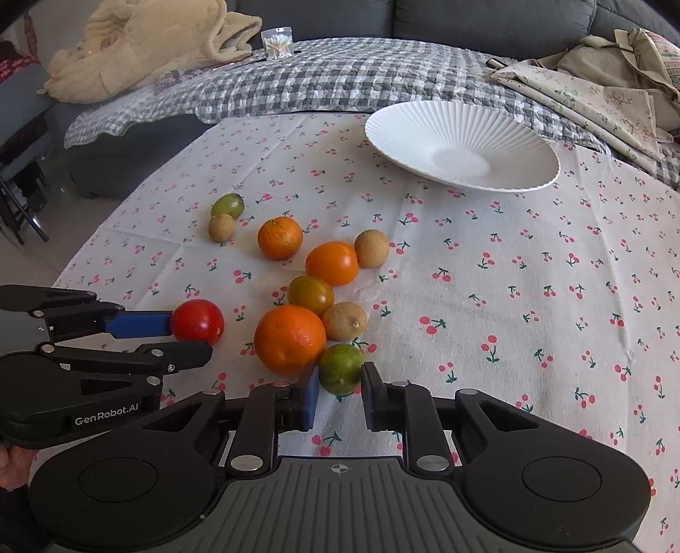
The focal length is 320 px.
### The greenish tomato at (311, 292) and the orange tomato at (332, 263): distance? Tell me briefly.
Best guess: 27 mm.

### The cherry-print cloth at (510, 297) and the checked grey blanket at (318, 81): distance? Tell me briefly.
Best guess: 452 mm.

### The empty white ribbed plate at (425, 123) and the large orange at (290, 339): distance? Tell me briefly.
Best guess: 322 mm.

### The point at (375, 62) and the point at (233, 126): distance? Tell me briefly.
Best guess: 268 mm.

